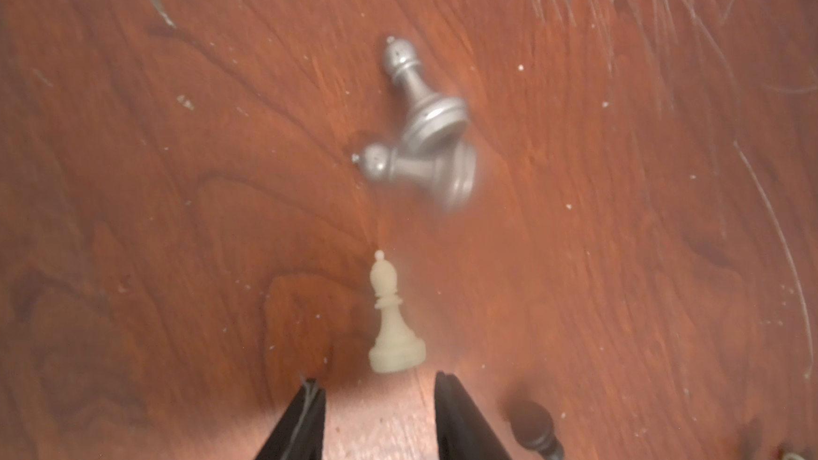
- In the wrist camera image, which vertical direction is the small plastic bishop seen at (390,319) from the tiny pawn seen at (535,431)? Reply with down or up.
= up
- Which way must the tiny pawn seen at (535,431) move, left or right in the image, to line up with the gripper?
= left
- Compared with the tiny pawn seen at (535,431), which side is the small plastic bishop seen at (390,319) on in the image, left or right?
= left
